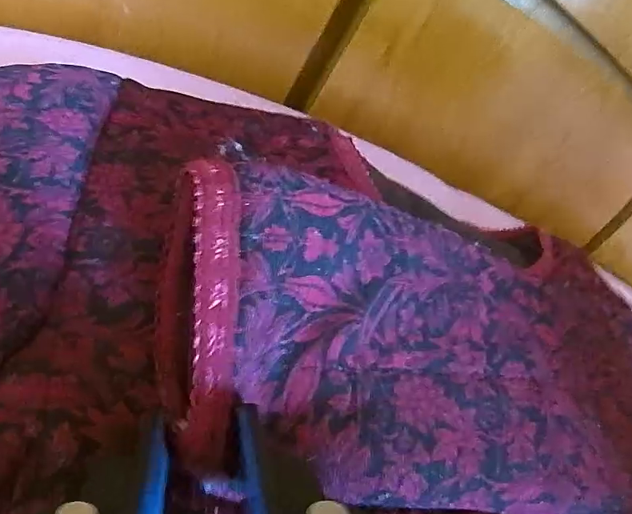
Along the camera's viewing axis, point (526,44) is 33.8 cm out.
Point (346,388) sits 12.5 cm from the camera.
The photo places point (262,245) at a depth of 12.3 cm.
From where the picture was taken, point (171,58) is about 31.0 cm away.
